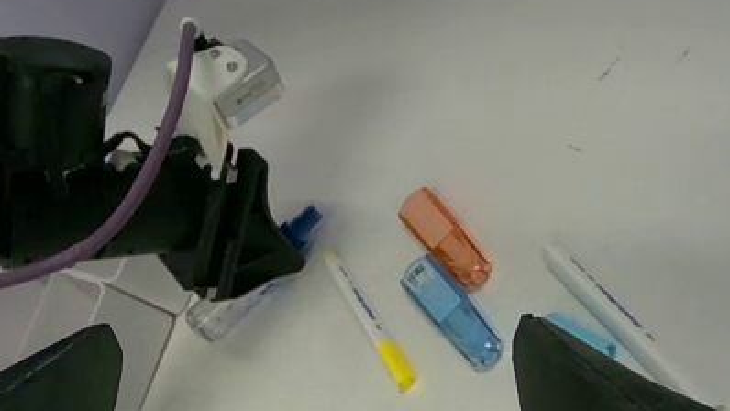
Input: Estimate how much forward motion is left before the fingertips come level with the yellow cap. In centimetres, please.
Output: 14.0
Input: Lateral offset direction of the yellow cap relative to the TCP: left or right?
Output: right
